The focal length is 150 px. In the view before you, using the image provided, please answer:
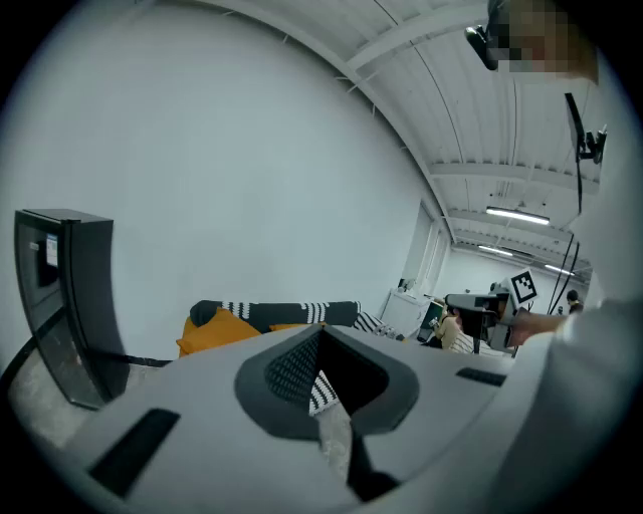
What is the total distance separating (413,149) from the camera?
1.632 metres

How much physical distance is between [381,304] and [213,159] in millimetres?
2454

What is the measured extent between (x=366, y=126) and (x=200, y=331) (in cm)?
211.2

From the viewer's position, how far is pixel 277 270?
1.048 metres

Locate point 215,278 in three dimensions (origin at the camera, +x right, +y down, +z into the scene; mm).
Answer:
(-646, 148, 805)

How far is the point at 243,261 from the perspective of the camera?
2.927 ft

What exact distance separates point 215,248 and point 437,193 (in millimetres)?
3553

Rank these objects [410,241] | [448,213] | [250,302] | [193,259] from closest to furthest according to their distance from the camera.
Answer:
[193,259] < [250,302] < [410,241] < [448,213]

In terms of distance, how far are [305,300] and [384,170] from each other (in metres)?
1.659

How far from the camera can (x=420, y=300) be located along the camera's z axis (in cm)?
203.7

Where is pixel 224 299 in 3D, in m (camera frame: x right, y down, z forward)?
(-0.628, 0.293, 0.858)

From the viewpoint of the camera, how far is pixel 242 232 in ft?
2.808

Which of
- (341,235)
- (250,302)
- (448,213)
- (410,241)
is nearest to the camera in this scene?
(250,302)

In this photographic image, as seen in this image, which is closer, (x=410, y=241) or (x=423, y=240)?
(x=410, y=241)

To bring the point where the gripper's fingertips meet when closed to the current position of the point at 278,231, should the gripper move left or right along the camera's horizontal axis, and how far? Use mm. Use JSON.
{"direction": "left", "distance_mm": 301}

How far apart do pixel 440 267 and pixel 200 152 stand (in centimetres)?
631.7

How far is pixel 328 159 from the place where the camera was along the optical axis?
110.2 cm

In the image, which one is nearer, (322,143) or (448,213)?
(322,143)

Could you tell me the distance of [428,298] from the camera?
7.675 feet

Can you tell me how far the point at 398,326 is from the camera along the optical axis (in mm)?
2025

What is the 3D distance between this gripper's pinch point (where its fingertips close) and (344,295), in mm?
1501

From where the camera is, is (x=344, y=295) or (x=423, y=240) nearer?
(x=344, y=295)

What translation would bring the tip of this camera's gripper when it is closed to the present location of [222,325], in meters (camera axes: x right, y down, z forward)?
(-0.514, 0.311, 0.539)

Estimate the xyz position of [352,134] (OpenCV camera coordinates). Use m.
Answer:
(0.281, -1.131, 1.188)

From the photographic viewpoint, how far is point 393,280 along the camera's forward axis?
2.205 metres

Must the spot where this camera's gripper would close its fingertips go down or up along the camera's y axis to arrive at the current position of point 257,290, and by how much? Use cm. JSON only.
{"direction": "down", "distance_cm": 19.8}

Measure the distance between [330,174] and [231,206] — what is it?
0.785 m
